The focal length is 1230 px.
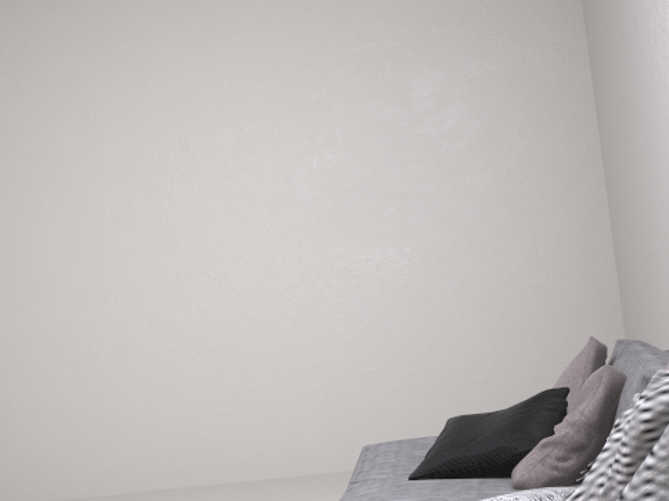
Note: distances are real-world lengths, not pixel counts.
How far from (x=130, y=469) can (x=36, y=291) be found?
128 cm

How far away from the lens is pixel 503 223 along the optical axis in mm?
7318

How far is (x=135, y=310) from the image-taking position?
7.63 metres

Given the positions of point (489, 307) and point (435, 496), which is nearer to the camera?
point (435, 496)

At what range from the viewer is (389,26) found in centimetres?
745

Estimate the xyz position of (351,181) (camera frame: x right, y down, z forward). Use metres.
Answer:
(0.10, -0.41, 7.46)

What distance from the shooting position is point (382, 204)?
743 centimetres

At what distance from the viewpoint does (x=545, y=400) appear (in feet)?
11.5

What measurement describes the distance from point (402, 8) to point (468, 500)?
487 cm

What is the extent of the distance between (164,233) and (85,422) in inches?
51.3

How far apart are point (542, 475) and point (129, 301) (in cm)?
488

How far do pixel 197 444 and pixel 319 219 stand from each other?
5.22 feet

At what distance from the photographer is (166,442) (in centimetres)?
757

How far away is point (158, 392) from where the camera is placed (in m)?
7.59

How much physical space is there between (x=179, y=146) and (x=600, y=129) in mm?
2529

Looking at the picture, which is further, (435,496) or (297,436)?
(297,436)

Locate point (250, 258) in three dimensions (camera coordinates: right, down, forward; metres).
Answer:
(-0.52, 0.05, 7.53)

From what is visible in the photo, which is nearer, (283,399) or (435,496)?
(435,496)

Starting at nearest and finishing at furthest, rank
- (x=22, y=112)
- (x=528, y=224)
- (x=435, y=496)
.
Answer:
(x=435, y=496) → (x=528, y=224) → (x=22, y=112)

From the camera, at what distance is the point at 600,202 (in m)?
7.24

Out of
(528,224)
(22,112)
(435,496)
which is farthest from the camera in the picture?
(22,112)

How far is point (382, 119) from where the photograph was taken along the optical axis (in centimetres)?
744

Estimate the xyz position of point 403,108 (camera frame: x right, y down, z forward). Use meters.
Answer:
(0.41, -0.85, 7.42)
